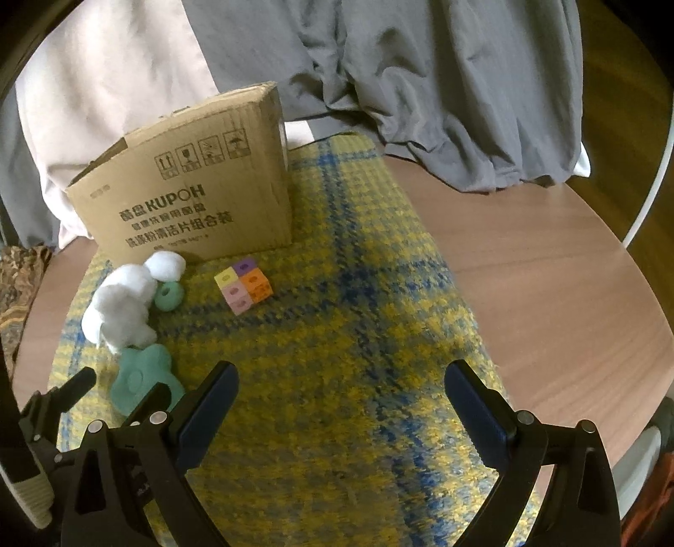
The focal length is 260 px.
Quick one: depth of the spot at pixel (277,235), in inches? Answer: around 9.6 in
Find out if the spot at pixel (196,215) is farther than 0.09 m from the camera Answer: yes
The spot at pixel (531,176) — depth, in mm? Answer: around 325 mm
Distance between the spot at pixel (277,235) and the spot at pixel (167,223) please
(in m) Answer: around 0.114 m
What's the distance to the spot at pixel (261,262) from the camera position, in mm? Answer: around 249 mm
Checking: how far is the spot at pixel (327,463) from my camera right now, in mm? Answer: around 138 mm
